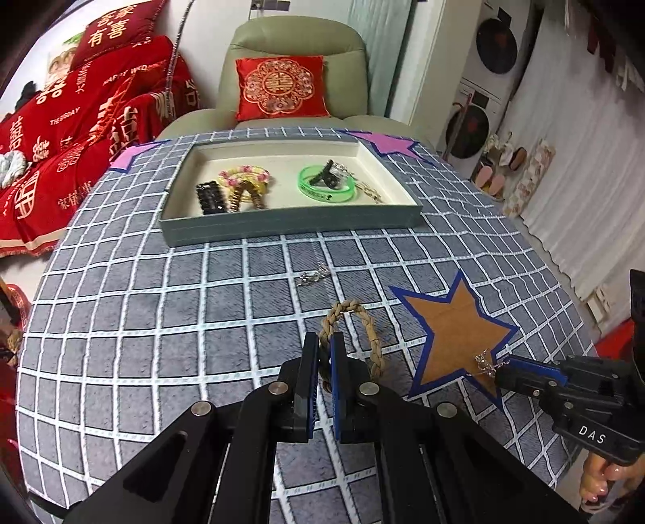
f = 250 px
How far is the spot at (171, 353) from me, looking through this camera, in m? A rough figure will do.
0.16 m.

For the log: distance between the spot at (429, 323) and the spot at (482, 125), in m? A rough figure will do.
2.13 m.

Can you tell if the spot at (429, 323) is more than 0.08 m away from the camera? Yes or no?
Yes.

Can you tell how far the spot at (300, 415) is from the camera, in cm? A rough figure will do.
7 cm.

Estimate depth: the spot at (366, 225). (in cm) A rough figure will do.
28 cm.

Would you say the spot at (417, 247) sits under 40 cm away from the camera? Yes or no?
Yes.

